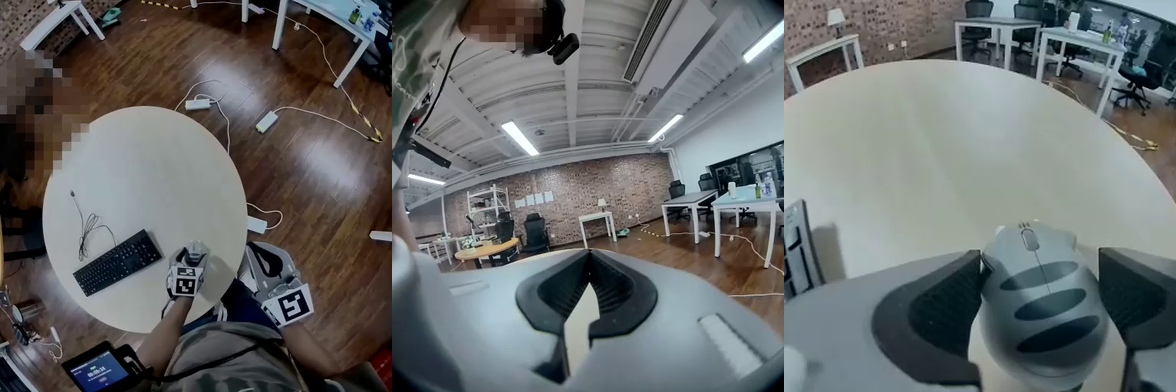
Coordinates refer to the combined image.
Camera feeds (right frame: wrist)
Compute the depth of the spot at pixel 974,273 in camera coordinates. Use cm.
~8.3cm
Compute the depth of the mouse near 1036,311 in camera coordinates. Use cm.
~7.2cm
Compute the depth of the spot at pixel 928,36 in camera coordinates. Use cm.
~259.6cm
Compute the depth of the spot at pixel 1108,45 in camera coordinates. Use cm.
~88.5cm
